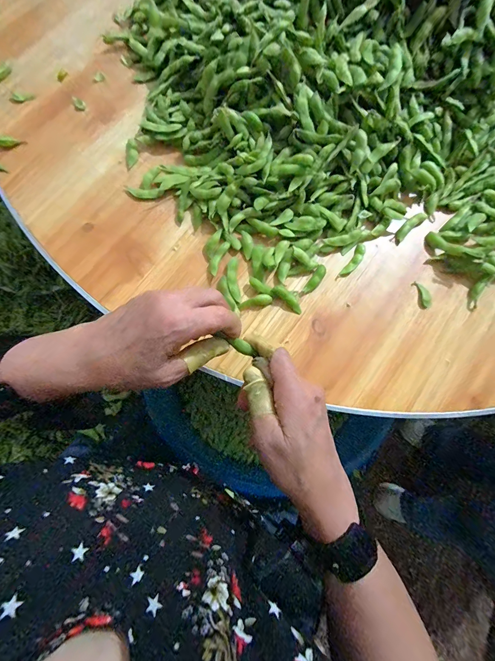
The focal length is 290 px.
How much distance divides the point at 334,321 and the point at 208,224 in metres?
0.187

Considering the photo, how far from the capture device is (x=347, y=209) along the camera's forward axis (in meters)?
0.362

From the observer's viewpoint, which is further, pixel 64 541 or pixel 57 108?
pixel 57 108

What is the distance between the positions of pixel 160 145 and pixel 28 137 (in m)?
0.183

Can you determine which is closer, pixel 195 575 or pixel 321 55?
pixel 195 575

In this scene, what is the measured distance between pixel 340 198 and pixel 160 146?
0.239 meters

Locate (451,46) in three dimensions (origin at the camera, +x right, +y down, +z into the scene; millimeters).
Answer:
(234, -326, 335)

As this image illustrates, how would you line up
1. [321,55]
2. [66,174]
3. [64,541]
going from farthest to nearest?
1. [66,174]
2. [321,55]
3. [64,541]

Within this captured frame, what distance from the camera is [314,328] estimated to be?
1.089 feet

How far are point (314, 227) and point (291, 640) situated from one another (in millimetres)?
361

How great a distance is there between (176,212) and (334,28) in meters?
0.275

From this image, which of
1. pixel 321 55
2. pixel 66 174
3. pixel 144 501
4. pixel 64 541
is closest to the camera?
pixel 64 541

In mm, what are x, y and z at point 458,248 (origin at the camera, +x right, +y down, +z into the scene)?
(241, -94, 333)

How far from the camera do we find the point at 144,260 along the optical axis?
34.9 centimetres

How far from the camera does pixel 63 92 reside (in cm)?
40.7

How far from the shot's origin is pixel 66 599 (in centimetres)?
17.6

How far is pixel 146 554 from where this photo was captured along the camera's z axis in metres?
0.209

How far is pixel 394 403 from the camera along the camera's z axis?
314 mm

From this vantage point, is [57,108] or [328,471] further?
[57,108]

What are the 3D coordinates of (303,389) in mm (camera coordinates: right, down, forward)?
(42, 45, 222)

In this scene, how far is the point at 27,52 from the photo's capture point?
1.394 ft

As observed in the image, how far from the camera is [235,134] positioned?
34.9cm

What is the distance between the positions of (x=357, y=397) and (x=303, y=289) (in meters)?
0.133
